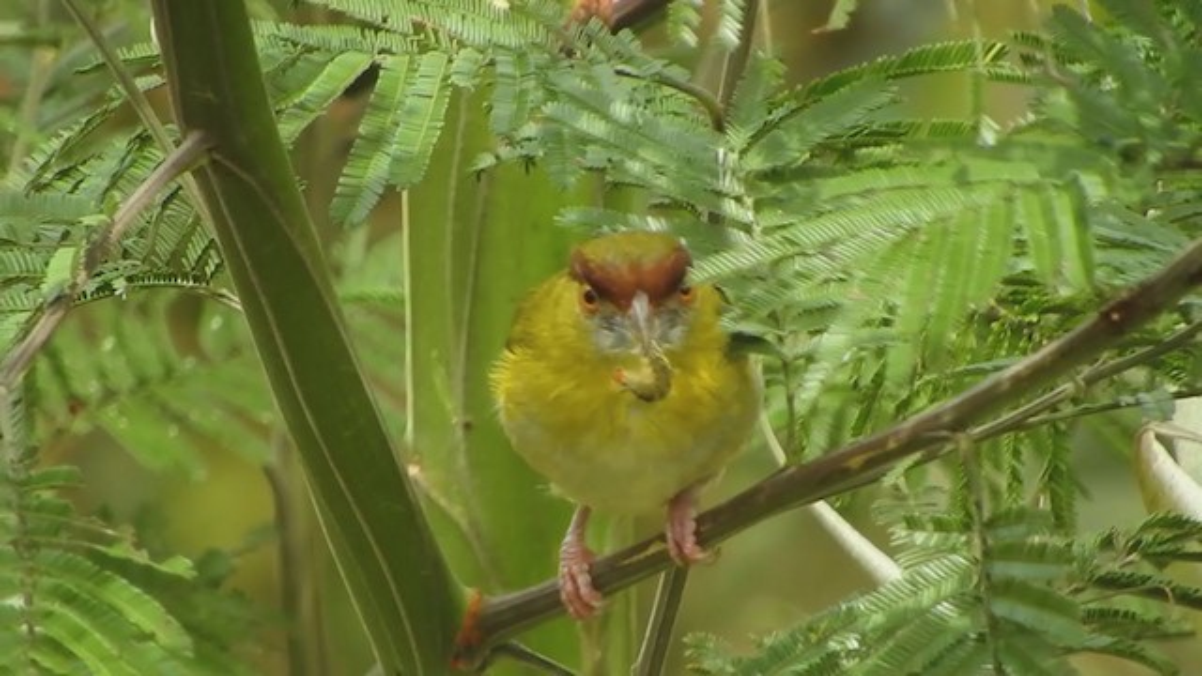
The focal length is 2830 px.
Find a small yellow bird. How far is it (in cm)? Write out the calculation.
Position in the image: (624, 391)
Edge pixels: (586, 616), (628, 233)
Size in pixels = sqrt((628 - 586)^2 + (616 - 233)^2) = 385 px
Actual size ≈ 8.8 cm
Distance = focal length * actual size / size in pixels = 2830 * 8.8 / 385 = 64.7 cm
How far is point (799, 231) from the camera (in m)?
0.484
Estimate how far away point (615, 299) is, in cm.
65.2
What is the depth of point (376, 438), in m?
0.546
